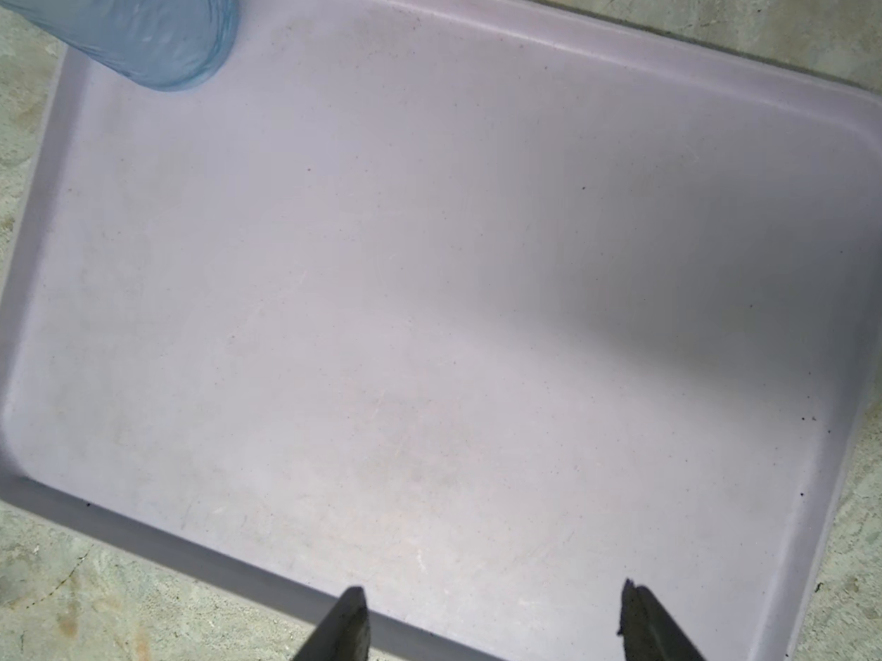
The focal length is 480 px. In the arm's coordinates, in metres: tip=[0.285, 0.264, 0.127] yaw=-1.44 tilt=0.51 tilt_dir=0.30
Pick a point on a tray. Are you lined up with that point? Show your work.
Tray: pixel (443, 315)
Spot straight below the gripper: (510, 471)
Offset right in the image ≈ -0.030 m
Offset up in the image ≈ 0.064 m
Image right, in the arm's axes = (cos(yaw), sin(yaw)) = (cos(-1.44), sin(-1.44)) = (0.130, -0.991)
Image up, in the arm's axes = (-sin(yaw), cos(yaw)) = (0.991, 0.130)
Move = offset right × image right + offset up × image up = -0.030 × (0.130, -0.991) + 0.064 × (0.991, 0.130) = (0.060, 0.038) m
Target = tip + move = (0.285, 0.264) + (0.060, 0.038) = (0.345, 0.302) m
Distance to move = √(0.060² + 0.038²) = 0.071 m
Lined up (within 0.02 m)? 0.071 ≥ 0.02, so no
